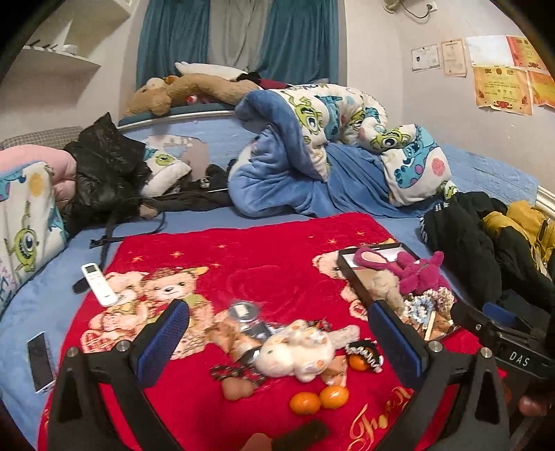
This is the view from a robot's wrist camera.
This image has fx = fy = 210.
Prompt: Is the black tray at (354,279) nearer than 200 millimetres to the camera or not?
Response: no

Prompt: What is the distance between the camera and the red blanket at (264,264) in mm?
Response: The distance from the camera to the red blanket at (264,264) comes out to 534 millimetres.

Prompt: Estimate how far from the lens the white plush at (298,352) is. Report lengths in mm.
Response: The depth of the white plush at (298,352) is 245 millimetres.

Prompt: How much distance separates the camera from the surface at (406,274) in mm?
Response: Seen from the camera, the surface at (406,274) lies at a depth of 404 millimetres.

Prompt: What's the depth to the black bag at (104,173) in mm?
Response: The depth of the black bag at (104,173) is 640 millimetres.

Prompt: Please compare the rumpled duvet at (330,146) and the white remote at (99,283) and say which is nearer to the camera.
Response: In this photo, of the rumpled duvet at (330,146) and the white remote at (99,283), the one closer to the camera is the white remote.

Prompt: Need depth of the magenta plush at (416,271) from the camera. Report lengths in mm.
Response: The distance between the lens and the magenta plush at (416,271) is 389 millimetres.

